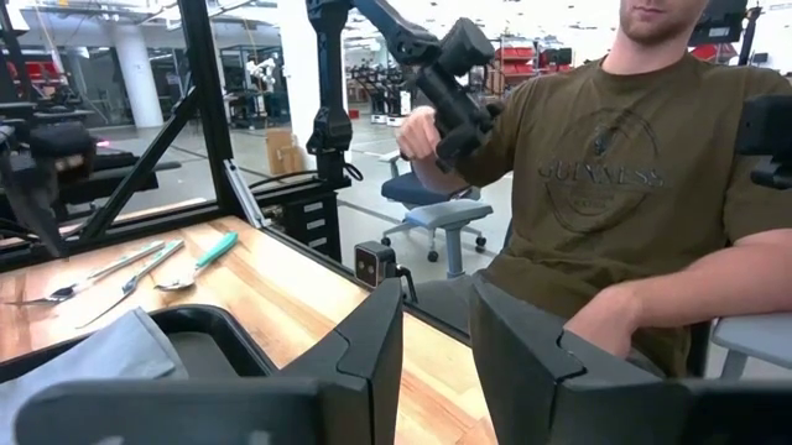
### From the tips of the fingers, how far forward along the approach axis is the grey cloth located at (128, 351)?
about 7.3 inches

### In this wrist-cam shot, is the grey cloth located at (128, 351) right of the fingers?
no

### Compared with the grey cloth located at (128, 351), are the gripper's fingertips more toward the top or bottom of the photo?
top

